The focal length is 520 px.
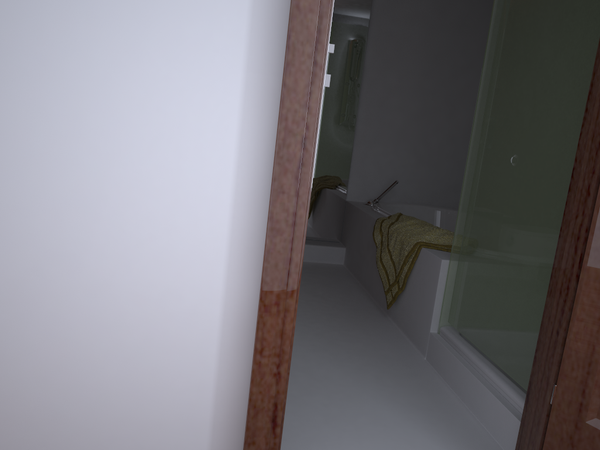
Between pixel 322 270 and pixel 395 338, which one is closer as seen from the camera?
pixel 395 338

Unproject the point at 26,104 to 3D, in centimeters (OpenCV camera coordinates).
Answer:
(-55, -24, 105)

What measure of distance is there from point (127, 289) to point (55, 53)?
0.51m

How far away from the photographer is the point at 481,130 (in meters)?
2.08

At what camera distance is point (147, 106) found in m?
1.08

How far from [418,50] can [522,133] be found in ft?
7.25

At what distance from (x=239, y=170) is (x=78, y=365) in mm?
566

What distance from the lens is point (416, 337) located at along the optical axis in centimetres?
239

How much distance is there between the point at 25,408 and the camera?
1.17 m

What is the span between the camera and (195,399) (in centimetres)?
122

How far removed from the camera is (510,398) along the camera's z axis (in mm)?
1683

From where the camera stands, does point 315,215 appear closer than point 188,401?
No

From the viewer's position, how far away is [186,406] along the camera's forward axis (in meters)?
1.22

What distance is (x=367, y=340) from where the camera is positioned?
242 cm

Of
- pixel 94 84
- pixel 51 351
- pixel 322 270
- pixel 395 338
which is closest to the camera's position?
pixel 94 84

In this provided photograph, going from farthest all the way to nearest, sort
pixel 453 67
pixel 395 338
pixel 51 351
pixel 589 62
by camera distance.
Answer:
pixel 453 67
pixel 395 338
pixel 589 62
pixel 51 351

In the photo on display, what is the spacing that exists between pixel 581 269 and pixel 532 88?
780 mm

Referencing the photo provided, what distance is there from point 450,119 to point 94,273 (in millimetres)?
3329

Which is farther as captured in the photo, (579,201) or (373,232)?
(373,232)

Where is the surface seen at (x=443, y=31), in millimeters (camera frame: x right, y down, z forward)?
(1048, -1406, 3785)

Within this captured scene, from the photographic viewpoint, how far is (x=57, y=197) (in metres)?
1.09

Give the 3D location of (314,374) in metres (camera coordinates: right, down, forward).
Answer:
(0.06, 0.58, 2.01)

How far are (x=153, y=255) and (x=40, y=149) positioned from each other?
316 millimetres
